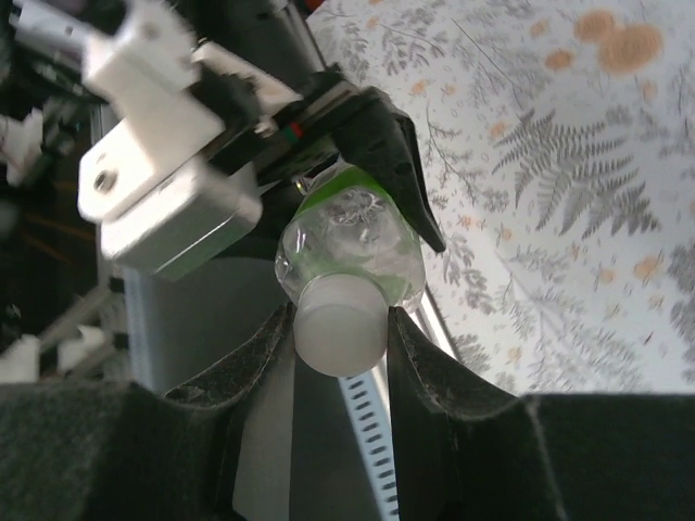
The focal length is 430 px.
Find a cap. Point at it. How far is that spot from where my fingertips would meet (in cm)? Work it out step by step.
Where the fingertips would meet: pixel (344, 313), depth ≈ 14.9 cm
Cap: pixel (341, 319), depth ≈ 14.0 cm
Ahead = object depth - fingertip depth = 14.0 - 14.9 = -0.9 cm
Right of the fingertips ≈ -0.1 cm
Down from the fingertips ≈ 0.1 cm
Straight-line distance = √(ahead² + right² + down²) = √((-0.9)² + (-0.1)² + 0.1²) = 0.9 cm
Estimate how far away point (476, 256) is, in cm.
40.4
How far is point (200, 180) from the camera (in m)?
0.105
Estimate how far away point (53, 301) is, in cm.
287.9
